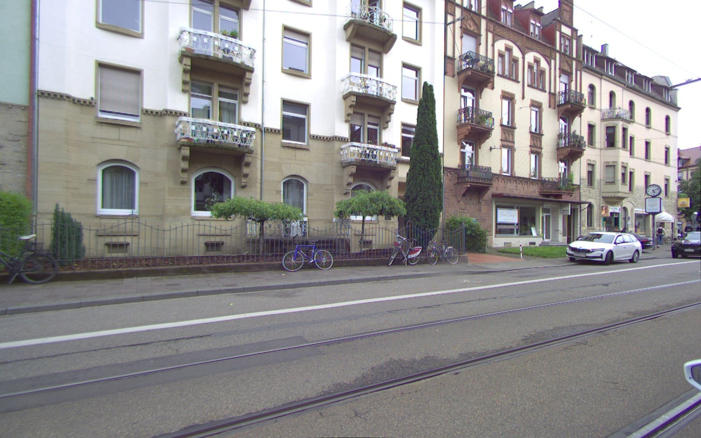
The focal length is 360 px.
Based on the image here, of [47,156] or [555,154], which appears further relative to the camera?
[555,154]

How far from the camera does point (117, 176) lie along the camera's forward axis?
14627 mm

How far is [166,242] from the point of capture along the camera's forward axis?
48.0 ft

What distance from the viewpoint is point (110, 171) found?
14567mm

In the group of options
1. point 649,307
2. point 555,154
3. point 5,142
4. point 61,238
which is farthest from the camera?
point 555,154

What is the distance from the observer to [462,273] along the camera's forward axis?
11.4m

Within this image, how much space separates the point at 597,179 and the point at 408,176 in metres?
26.9

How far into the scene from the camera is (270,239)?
15.1m

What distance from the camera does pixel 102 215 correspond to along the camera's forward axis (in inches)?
546

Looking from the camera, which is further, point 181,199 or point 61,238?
point 181,199

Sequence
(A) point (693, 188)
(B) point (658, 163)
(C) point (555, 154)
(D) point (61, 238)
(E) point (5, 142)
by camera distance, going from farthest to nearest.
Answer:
(A) point (693, 188)
(B) point (658, 163)
(C) point (555, 154)
(E) point (5, 142)
(D) point (61, 238)

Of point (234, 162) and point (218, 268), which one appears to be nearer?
point (218, 268)

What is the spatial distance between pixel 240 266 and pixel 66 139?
8753mm

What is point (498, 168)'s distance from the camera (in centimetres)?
2599

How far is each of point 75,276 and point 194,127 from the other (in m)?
7.52

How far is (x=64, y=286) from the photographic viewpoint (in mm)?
7342

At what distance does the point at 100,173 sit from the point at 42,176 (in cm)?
186

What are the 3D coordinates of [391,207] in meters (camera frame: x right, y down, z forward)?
(1.55, -0.55, 14.37)

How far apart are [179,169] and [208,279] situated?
7812mm

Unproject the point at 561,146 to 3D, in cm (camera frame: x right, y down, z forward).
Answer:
(1687, -582, 2908)

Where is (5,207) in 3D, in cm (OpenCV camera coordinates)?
(-954, -36, 986)

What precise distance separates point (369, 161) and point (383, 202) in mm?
4999

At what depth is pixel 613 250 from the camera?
1734 centimetres
